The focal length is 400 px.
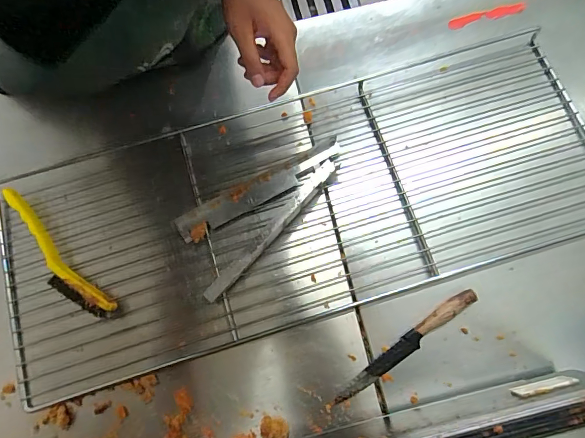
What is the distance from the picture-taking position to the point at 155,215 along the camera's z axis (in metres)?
0.587

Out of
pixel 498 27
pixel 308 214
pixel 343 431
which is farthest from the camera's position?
pixel 498 27

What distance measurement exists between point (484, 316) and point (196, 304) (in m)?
0.372

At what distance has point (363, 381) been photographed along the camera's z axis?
1.591 ft

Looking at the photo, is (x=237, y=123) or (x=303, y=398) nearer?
(x=303, y=398)

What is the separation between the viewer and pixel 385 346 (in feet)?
1.623

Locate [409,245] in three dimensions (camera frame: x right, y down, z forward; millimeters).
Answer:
(158, 35, 534)

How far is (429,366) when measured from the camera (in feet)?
1.607

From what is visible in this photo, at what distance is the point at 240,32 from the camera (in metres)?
0.442

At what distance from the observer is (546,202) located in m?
0.588

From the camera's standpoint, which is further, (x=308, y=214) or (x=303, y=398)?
(x=308, y=214)

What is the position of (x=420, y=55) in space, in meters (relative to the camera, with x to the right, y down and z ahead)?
(0.197, -0.251, 0.606)

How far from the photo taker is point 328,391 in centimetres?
48.6

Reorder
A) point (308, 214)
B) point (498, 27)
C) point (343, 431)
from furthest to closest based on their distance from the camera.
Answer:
point (498, 27) > point (308, 214) > point (343, 431)

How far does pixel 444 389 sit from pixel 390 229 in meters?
0.209

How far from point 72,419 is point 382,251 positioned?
43.9 centimetres

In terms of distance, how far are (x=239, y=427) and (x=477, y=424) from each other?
267 millimetres

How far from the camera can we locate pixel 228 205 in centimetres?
54.3

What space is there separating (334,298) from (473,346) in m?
0.182

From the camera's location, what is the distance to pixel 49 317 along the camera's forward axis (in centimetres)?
53.3

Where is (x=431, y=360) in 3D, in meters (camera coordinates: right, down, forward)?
(0.174, 0.177, 0.492)

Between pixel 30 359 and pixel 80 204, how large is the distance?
0.695ft
